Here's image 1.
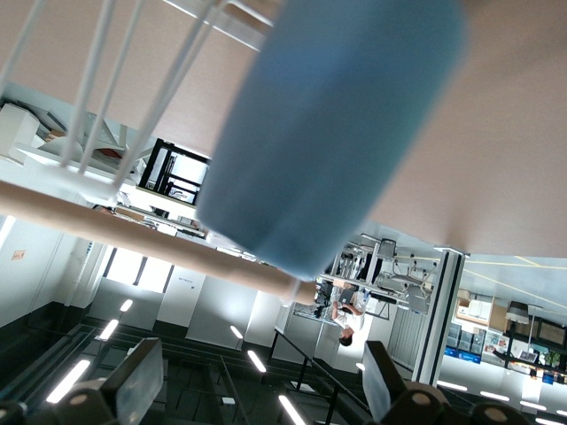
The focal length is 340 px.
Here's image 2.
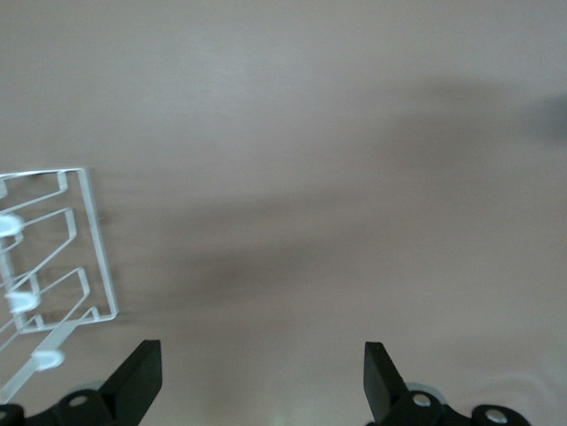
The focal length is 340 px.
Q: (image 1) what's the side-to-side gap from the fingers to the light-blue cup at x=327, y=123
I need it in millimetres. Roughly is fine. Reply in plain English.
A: My estimate is 26 millimetres right.
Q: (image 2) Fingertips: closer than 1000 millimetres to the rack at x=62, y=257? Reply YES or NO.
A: YES
